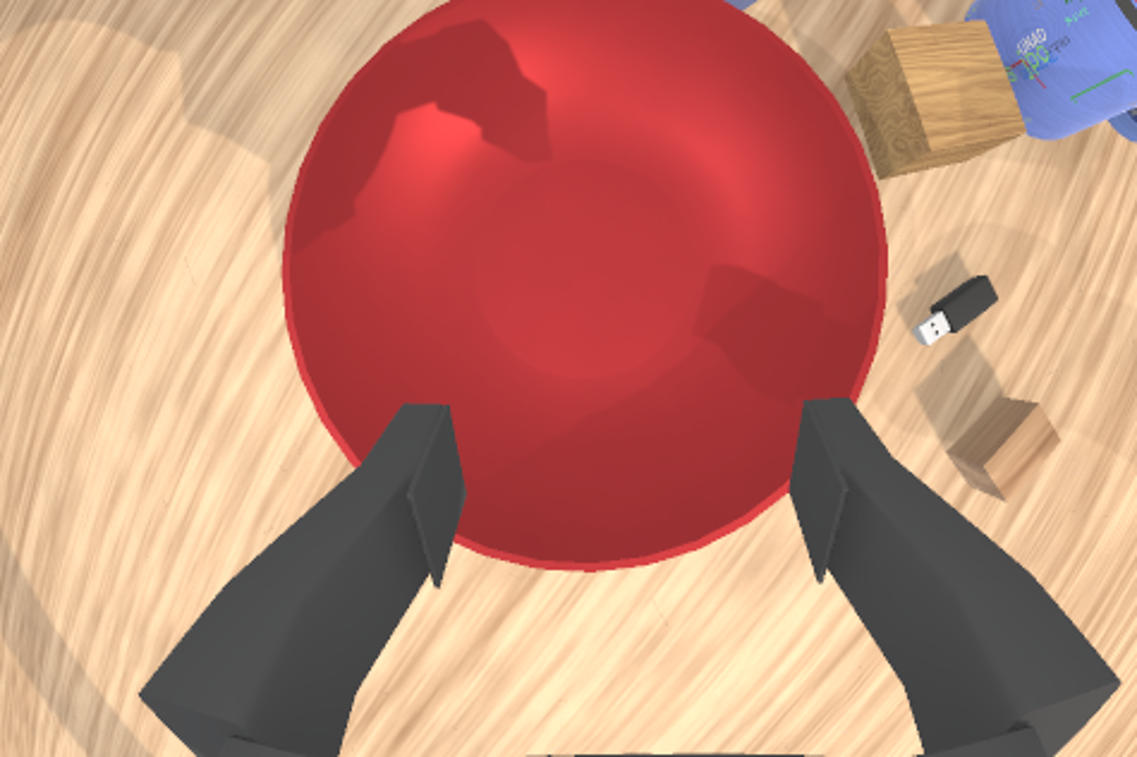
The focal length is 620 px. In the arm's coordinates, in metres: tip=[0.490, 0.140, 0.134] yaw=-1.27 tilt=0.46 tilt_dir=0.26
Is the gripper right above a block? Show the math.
Block: pixel (1004, 446)
Where the gripper would land: (621, 396)
Error right in the image ~ 0.139 m
Error up in the image ~ -0.022 m
Image right, in the arm's axes = (cos(yaw), sin(yaw)) = (cos(-1.27), sin(-1.27)) = (0.296, -0.955)
Image up, in the arm's axes = (-sin(yaw), cos(yaw)) = (0.955, 0.296)
Move = error right * image right + error up * image up = 0.139 * (0.296, -0.955) + (-0.022) * (0.955, 0.296) = (0.020, -0.139) m
Goal = tip + move = (0.490, 0.140) + (0.020, -0.139) = (0.510, 0.001) m
Length of the move = sqrt(0.020**2 + (-0.139)**2) = 0.140 m
Lined up (within 0.02 m)? 0.140 >= 0.02, so no
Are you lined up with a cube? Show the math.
Cube: pixel (932, 97)
Where the gripper would land: (621, 396)
Error right in the image ~ 0.104 m
Error up in the image ~ 0.099 m
Image right, in the arm's axes = (cos(yaw), sin(yaw)) = (cos(-1.27), sin(-1.27)) = (0.296, -0.955)
Image up, in the arm's axes = (-sin(yaw), cos(yaw)) = (0.955, 0.296)
Move = error right * image right + error up * image up = 0.104 * (0.296, -0.955) + 0.099 * (0.955, 0.296) = (0.125, -0.070) m
Goal = tip + move = (0.490, 0.140) + (0.125, -0.070) = (0.615, 0.070) m
Length of the move = sqrt(0.125**2 + (-0.070)**2) = 0.143 m
Lined up (within 0.02 m)? 0.143 >= 0.02, so no
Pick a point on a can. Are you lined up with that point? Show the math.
Can: pixel (1116, 8)
Where the gripper would land: (621, 396)
Error right in the image ~ 0.153 m
Error up in the image ~ 0.120 m
Image right, in the arm's axes = (cos(yaw), sin(yaw)) = (cos(-1.27), sin(-1.27)) = (0.296, -0.955)
Image up, in the arm's axes = (-sin(yaw), cos(yaw)) = (0.955, 0.296)
Move = error right * image right + error up * image up = 0.153 * (0.296, -0.955) + 0.120 * (0.955, 0.296) = (0.160, -0.111) m
Goal = tip + move = (0.490, 0.140) + (0.160, -0.111) = (0.650, 0.029) m
Length of the move = sqrt(0.160**2 + (-0.111)**2) = 0.195 m
Lined up (within 0.02 m)? 0.195 >= 0.02, so no
